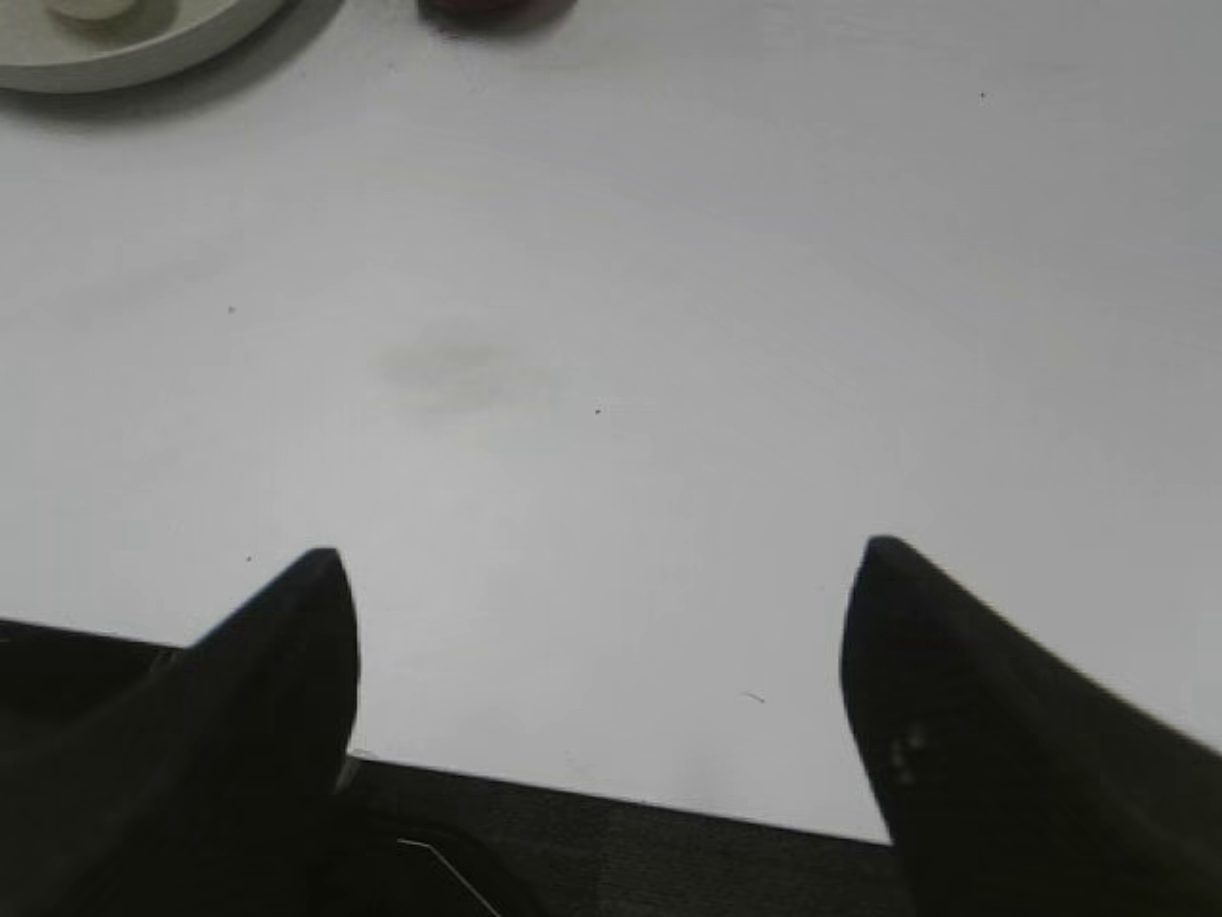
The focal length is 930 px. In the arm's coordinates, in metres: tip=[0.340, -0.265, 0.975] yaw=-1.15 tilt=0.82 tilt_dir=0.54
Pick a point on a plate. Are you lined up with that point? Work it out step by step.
Plate: at (52, 52)
Where the gripper would land if lowered straight down: (671, 722)
Gap right in the image ≈ -0.234 m
Gap up in the image ≈ 0.260 m
Image right, in the arm's axes = (cos(yaw), sin(yaw)) = (cos(-1.15), sin(-1.15)) = (0.408, -0.913)
Image up, in the arm's axes = (-sin(yaw), cos(yaw)) = (0.913, 0.408)
Move = gap right × image right + gap up × image up = -0.234 × (0.408, -0.913) + 0.260 × (0.913, 0.408) = (0.142, 0.320) m
New position = tip + move = (0.340, -0.265) + (0.142, 0.320) = (0.482, 0.055) m
Length of the move = √(0.142² + 0.320²) = 0.350 m
Lined up (within 0.02 m)? 0.350 ≥ 0.02, so no
